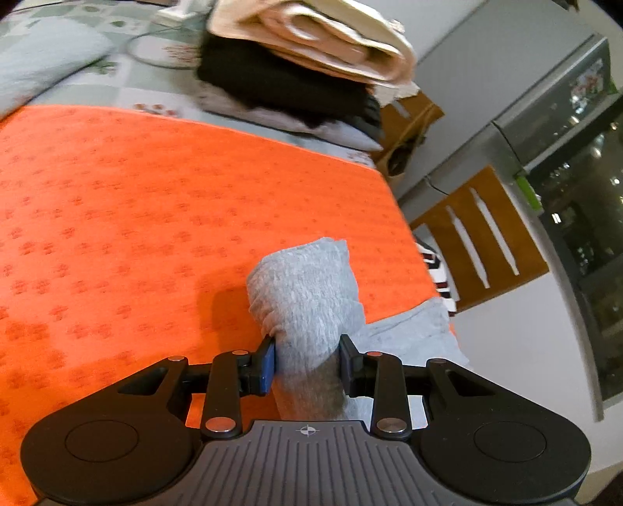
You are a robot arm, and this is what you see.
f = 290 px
Question: Tell me how far into the scene the orange cover near (136, 214) sits, measured from the camera. Answer in cm.
Answer: 18.9

Question: What is the direct line distance between the spot at pixel (227, 180) and the orange cover near (136, 214) (cm)?
Answer: 9.7

Question: Find the distance between the spot at pixel (166, 195) and the spot at pixel (132, 391). Answer in cm.
Answer: 18.2

Question: Quick one: how much further out is the spot at pixel (227, 180) than the spot at pixel (166, 195) (cm)?
Answer: 4.6

